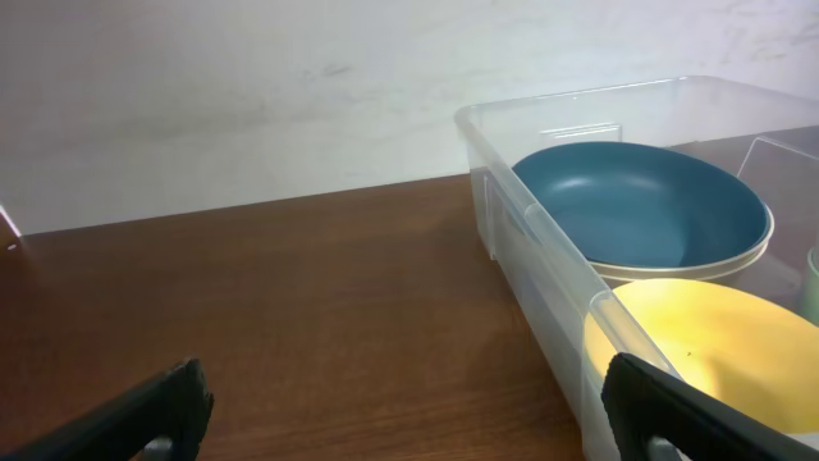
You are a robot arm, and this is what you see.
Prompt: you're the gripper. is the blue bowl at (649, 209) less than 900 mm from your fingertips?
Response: yes

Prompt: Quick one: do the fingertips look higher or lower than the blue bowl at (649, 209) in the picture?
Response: lower

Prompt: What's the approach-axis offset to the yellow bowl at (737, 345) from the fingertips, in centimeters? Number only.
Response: 12.2

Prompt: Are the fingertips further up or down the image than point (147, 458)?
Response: up

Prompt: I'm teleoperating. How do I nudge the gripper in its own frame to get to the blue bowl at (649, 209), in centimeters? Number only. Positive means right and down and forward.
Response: (23.6, 8.7, 30.5)

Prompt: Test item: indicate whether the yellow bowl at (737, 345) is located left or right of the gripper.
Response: right

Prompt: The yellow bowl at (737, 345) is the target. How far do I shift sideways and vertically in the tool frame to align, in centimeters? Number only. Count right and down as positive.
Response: (19.8, 9.8)

